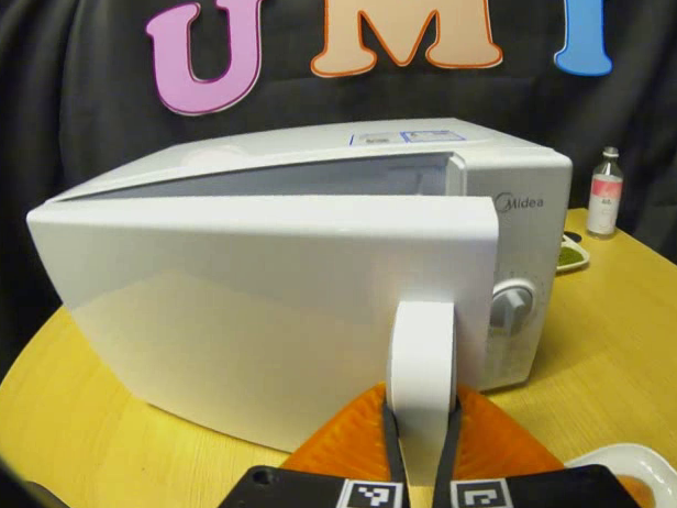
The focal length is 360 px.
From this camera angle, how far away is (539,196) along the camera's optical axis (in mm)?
180

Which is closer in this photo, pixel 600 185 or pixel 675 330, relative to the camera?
pixel 675 330

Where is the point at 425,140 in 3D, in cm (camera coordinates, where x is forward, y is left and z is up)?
(23.1, -5.9, 9.2)

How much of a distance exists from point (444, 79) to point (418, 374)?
1.950 ft

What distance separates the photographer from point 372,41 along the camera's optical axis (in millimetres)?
511

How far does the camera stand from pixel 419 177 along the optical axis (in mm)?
209

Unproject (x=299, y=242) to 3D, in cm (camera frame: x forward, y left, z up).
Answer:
(13.2, 1.5, 0.5)

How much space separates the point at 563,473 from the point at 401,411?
6.3cm

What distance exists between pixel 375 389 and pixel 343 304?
42mm

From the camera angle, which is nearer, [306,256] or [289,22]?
[306,256]

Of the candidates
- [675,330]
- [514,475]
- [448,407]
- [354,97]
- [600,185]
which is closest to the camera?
[514,475]

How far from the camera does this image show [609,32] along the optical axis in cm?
39.8

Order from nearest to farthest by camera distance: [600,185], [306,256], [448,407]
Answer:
[448,407] < [306,256] < [600,185]

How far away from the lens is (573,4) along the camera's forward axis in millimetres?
387

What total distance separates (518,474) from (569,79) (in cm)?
71.1

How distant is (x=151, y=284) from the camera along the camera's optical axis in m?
0.169

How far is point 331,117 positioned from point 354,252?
54.7 centimetres

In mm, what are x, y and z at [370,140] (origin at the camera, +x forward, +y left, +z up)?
(247, -21, 95)

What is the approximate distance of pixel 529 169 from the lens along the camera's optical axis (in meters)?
0.173

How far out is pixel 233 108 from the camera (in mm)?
614

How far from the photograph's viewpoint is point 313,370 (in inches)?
6.65

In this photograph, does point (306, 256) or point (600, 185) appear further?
point (600, 185)

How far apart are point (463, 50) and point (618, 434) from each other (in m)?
0.670
